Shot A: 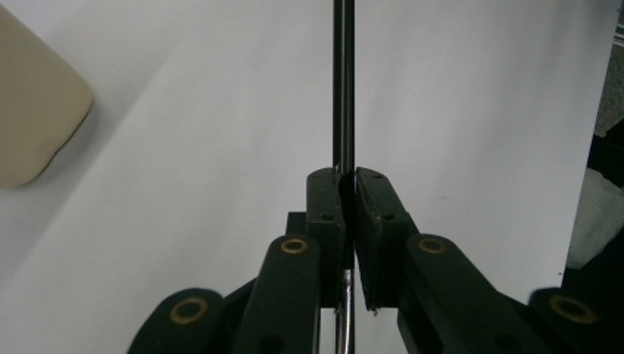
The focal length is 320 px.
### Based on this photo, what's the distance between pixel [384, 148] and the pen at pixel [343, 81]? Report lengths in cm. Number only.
10.8

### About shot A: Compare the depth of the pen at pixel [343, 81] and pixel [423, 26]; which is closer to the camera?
pen at pixel [343, 81]

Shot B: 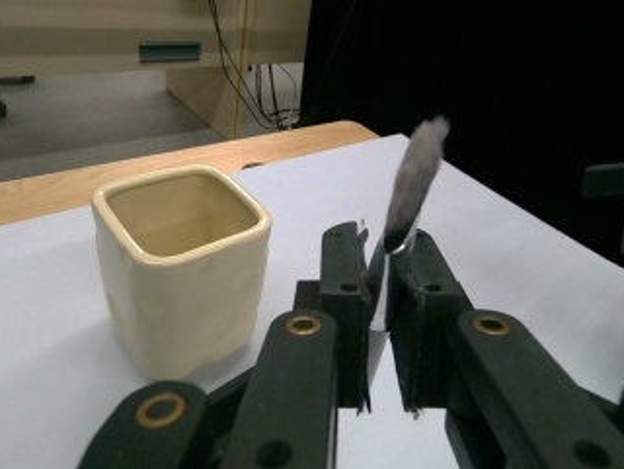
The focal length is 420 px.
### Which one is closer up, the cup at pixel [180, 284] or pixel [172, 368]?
cup at pixel [180, 284]

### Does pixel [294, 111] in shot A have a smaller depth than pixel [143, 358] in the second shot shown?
yes

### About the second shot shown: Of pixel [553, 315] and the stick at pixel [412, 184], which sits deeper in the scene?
pixel [553, 315]

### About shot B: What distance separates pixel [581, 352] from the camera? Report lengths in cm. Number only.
35.7

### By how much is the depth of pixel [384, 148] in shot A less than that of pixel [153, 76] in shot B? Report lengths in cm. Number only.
198.4

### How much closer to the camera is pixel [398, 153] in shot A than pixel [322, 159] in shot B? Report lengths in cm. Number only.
35.0

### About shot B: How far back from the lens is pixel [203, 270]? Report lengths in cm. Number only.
21.6

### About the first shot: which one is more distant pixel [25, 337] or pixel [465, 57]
pixel [465, 57]

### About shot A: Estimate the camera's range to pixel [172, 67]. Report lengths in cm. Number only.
21.4

